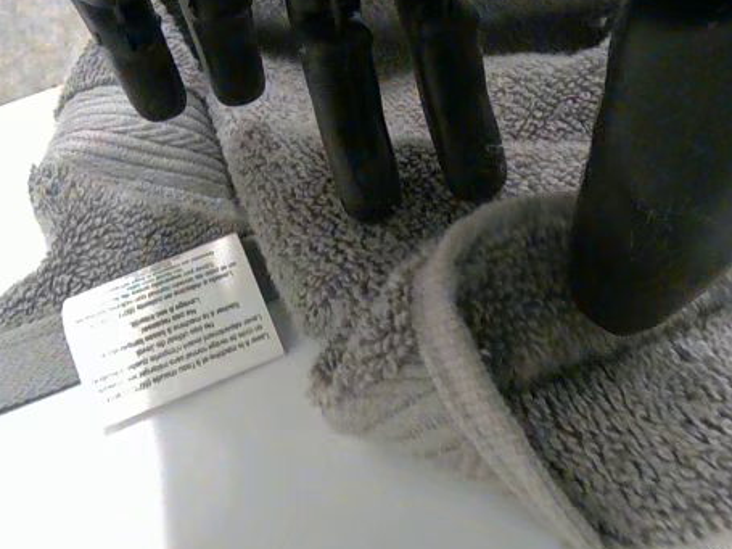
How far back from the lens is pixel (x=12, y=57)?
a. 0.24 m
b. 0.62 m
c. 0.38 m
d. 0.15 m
b. 0.62 m

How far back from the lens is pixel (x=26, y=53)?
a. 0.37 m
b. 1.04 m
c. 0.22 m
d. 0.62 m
d. 0.62 m

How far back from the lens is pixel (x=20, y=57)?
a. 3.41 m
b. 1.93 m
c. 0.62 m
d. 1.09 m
c. 0.62 m

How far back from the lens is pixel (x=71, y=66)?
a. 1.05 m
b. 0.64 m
b. 0.64 m

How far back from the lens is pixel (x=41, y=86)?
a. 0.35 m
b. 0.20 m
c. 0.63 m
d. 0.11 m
c. 0.63 m

